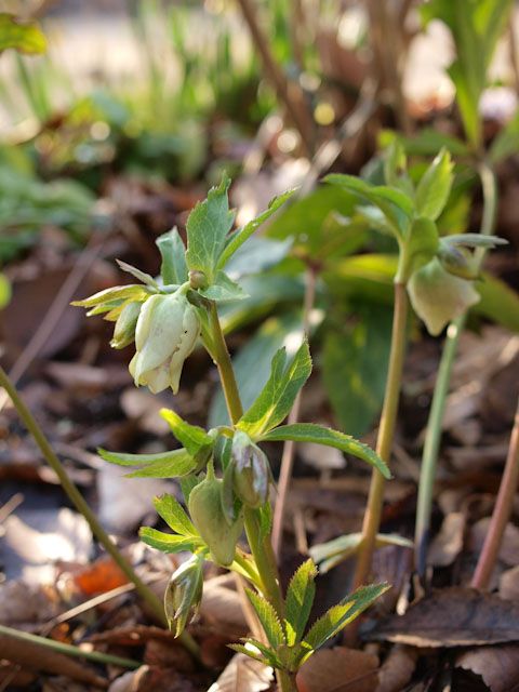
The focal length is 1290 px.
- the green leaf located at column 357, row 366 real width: 0.046m.
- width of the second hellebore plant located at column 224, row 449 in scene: 0.112m.
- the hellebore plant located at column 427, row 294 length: 0.217m.
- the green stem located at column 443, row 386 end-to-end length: 0.245m.
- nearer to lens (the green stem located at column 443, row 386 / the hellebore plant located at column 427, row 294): The hellebore plant.
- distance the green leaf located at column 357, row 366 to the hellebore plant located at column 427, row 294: 0.274m.
